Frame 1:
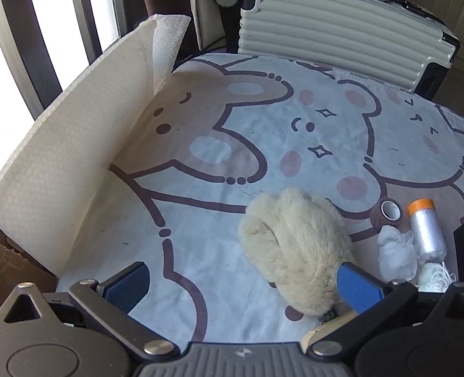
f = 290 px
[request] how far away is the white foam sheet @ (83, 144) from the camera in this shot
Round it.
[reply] 32 centimetres, roughly.
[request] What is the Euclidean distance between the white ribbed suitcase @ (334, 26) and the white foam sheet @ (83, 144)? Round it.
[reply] Looks like 51 centimetres.
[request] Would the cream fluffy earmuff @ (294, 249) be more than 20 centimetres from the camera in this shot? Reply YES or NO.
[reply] YES.
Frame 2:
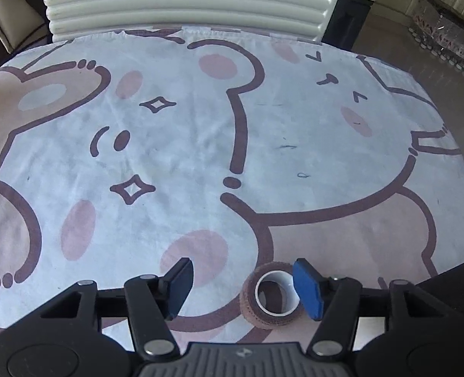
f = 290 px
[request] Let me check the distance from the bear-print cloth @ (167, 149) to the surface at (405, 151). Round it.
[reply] The distance is about 27 centimetres.
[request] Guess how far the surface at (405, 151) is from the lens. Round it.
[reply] That's 29 centimetres.
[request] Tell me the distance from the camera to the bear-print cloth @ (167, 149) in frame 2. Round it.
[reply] 25 centimetres.
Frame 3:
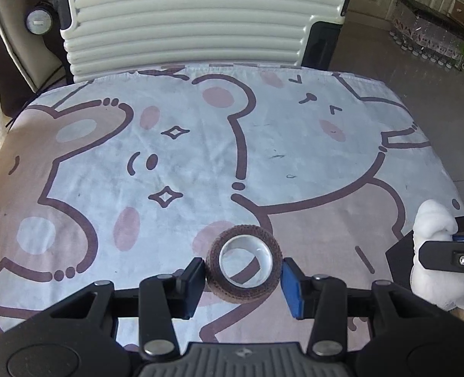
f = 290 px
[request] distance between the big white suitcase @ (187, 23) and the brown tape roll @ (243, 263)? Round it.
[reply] My estimate is 37 centimetres.
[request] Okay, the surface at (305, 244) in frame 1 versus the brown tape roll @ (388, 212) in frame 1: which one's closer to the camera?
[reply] Going with the surface at (305, 244) in frame 1.
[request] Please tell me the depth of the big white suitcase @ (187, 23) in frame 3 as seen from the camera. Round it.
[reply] It's 40 centimetres away.
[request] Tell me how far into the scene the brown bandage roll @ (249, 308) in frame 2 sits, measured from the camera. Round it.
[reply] Close to 18 centimetres.
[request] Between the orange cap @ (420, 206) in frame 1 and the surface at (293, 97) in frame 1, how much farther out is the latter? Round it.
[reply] by 18 centimetres
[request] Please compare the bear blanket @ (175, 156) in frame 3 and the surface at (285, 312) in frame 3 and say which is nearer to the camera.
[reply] The surface at (285, 312) in frame 3, by the look of it.
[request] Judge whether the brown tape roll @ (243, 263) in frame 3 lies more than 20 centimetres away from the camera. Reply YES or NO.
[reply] YES.
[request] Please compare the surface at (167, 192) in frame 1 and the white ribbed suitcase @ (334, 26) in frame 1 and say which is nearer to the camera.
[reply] The surface at (167, 192) in frame 1 sits closer.
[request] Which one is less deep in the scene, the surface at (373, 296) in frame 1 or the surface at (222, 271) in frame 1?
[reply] The surface at (373, 296) in frame 1 is closer to the camera.
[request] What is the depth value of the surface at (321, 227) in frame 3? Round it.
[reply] Around 30 centimetres.
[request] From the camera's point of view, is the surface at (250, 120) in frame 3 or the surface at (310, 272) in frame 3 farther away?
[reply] The surface at (250, 120) in frame 3 is the more distant one.
